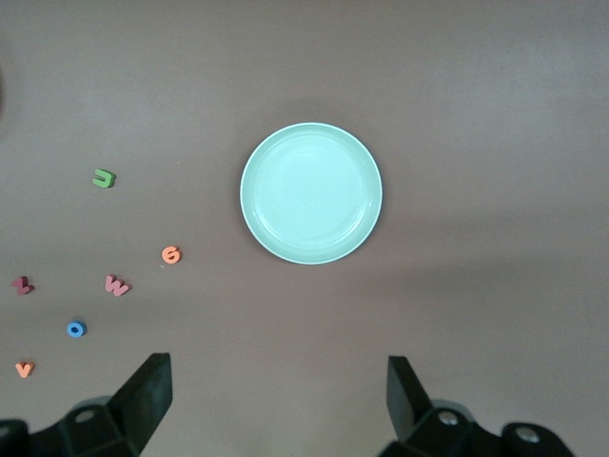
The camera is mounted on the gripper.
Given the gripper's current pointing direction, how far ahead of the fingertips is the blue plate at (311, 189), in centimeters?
38.1 cm
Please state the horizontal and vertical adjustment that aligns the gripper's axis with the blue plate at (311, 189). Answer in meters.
0.021 m to the right / 0.074 m up
